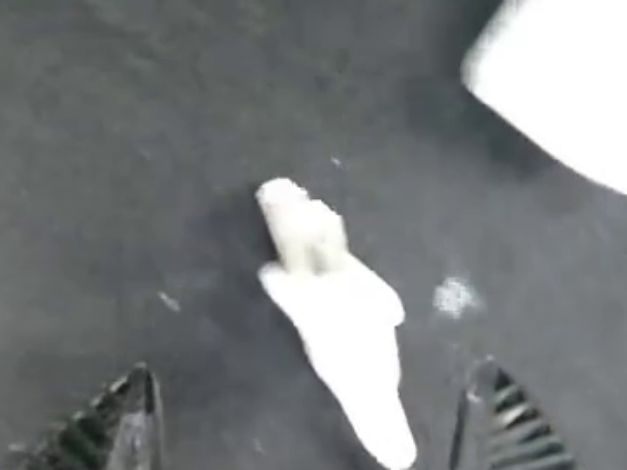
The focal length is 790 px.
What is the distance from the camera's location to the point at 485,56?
0.420 ft

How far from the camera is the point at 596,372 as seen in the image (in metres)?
0.176

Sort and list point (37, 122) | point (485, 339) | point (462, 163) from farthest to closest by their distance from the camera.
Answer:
point (485, 339), point (462, 163), point (37, 122)

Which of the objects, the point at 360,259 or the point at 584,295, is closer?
the point at 360,259

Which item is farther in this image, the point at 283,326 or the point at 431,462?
the point at 431,462

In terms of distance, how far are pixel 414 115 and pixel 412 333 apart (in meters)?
0.044

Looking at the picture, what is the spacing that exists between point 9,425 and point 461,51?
10.0 cm

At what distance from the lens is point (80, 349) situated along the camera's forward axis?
0.436ft

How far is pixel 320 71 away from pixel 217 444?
0.074m

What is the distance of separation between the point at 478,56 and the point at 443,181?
0.022 m

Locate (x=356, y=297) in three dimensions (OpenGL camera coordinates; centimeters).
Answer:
(0.7, -1.0, -13.1)

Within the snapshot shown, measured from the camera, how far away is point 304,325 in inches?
5.26

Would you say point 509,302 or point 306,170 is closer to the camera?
point 306,170

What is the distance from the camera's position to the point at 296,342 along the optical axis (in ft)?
0.482

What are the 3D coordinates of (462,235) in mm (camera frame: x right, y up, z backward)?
(27, 0, -148)

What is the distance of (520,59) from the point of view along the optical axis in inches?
4.85

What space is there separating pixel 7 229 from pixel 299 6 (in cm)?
5.6

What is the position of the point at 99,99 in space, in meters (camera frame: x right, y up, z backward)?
(-0.032, 0.020, -0.116)

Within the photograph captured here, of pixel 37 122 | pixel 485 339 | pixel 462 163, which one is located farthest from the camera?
pixel 485 339

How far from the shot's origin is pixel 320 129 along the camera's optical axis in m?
0.130

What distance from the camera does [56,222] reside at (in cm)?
12.2

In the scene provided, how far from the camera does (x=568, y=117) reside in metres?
0.120

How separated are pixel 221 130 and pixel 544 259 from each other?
7.0 centimetres
